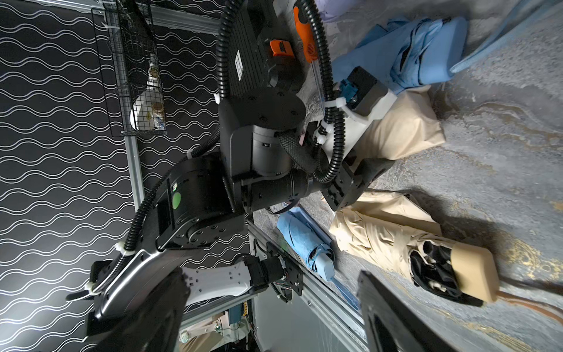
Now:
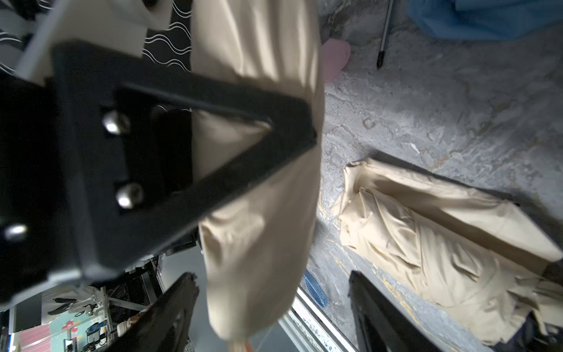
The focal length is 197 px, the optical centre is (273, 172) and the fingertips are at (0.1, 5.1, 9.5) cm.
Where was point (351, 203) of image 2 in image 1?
[333, 221]
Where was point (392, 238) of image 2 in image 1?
[354, 234]
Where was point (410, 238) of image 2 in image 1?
[361, 232]
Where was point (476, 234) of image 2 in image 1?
[400, 219]
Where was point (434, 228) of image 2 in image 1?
[373, 222]
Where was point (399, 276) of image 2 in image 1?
[368, 258]
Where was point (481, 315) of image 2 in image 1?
[401, 264]
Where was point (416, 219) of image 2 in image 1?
[364, 219]
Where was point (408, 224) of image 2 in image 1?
[358, 224]
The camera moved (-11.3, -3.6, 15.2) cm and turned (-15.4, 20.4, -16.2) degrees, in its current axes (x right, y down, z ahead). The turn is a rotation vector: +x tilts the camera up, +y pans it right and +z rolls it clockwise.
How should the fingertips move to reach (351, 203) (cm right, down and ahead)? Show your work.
Same point in image 1: (333, 221)
Lens distortion: small
Corrected for the turn = (333, 221) rotated by (15.4, -20.4, 16.2) degrees = (253, 171)
Parallax in x = 253 − 351 = -98 px
Pixels from centre = 253 − 273 = -20 px
Depth = (focal length × move right − pixels from centre × move ahead) / parallax = (197 × (-11.3) − (-20) × 15.2) / (-98) = (-2226.1 − (-304)) / (-98) = -1922.1 / (-98) = 19.6 cm
Right of the camera ≈ 7.8 cm
Down from the camera ≈ 2.9 cm
Offset = (right, down, depth) − fingertips = (7.8, 2.9, 19.6) − (0.1, 5.1, 9.5) = (7.7, -2.2, 10.1) cm
Between the fingers? no
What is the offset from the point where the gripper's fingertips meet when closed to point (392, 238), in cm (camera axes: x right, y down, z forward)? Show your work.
Same point in image 1: (354, 234)
Lens distortion: small
Corrected for the turn = (354, 234) rotated by (15.4, -20.4, 16.2) degrees = (267, 186)
Parallax in x = 267 − 392 = -125 px
Pixels from centre = 267 − 273 = -6 px
Depth = (focal length × move right − pixels from centre × move ahead) / parallax = (197 × (-11.3) − (-6) × 15.2) / (-125) = (-2226.1 − (-91.2)) / (-125) = -2134.9 / (-125) = 17.1 cm
Right of the camera ≈ 10.4 cm
Down from the camera ≈ 5.3 cm
Offset = (right, down, depth) − fingertips = (10.4, 5.3, 17.1) − (0.1, 5.1, 9.5) = (10.3, 0.2, 7.6) cm
Between the fingers? no
